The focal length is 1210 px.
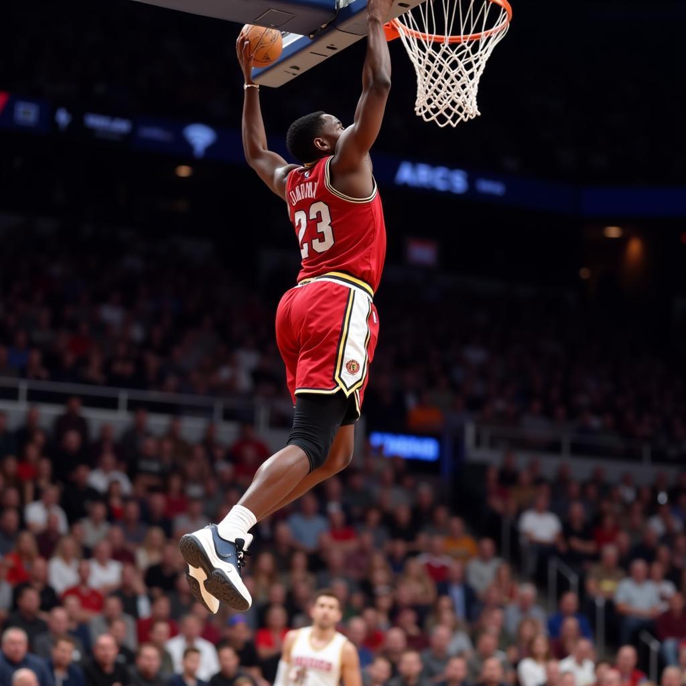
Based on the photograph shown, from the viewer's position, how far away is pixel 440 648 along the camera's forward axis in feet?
36.8

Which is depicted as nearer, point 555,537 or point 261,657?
point 261,657

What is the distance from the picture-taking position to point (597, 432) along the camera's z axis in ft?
59.2

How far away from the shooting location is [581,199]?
20.3m

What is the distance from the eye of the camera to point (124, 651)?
33.3ft

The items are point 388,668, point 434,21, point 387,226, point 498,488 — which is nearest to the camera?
point 434,21

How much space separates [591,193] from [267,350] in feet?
22.6

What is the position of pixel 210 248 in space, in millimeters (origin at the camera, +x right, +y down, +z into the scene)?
(-2198, -1564, 20031)

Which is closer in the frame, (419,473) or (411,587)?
(411,587)

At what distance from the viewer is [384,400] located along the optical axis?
16609 millimetres

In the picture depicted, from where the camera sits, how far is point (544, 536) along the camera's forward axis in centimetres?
1469

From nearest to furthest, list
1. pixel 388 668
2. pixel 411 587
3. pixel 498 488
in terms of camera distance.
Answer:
pixel 388 668 → pixel 411 587 → pixel 498 488

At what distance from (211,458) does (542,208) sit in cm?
850

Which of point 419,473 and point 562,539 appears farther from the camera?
point 419,473

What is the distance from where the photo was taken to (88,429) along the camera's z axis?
13.5 meters

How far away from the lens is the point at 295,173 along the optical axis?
211 inches

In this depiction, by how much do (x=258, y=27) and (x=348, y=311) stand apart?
1.60 metres

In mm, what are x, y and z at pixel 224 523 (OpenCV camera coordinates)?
(-456, 697, 4652)

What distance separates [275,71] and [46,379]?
360 inches

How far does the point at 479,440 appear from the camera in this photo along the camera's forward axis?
17.3m

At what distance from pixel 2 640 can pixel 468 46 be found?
6.29m

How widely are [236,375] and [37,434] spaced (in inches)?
147

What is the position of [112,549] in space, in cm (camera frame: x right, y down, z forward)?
(-220, 197, 1155)
